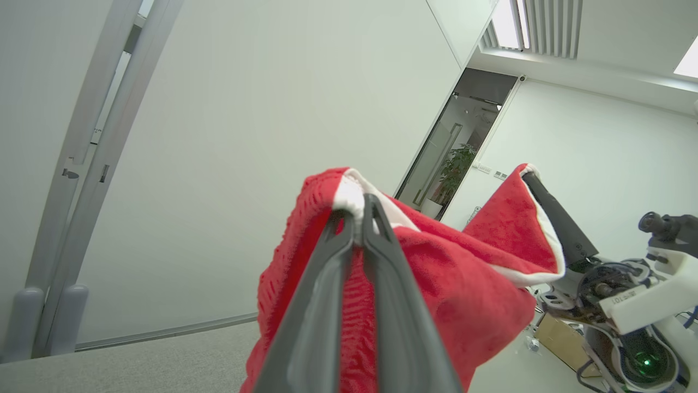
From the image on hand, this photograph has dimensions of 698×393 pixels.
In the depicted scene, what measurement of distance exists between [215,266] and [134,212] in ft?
0.85

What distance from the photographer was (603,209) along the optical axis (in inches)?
110.26

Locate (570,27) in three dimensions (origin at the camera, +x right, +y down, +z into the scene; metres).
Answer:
(2.154, -1.563, 2.470)

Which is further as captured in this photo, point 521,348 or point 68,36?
point 521,348

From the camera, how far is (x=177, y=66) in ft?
1.52

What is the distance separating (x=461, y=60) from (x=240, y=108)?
34.57 inches

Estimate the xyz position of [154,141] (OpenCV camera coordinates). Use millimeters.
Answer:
(-365, -86, 487)

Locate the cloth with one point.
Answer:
(453, 284)

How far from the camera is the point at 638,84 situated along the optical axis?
2.54 meters

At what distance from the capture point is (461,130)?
441.2 cm

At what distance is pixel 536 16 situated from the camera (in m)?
2.58

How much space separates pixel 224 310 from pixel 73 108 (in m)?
0.64

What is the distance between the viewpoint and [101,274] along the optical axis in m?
0.52

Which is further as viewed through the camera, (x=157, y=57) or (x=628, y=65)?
(x=628, y=65)

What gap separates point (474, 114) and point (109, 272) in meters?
4.91

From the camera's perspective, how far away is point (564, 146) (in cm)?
314.7

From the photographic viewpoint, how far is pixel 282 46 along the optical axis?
574mm
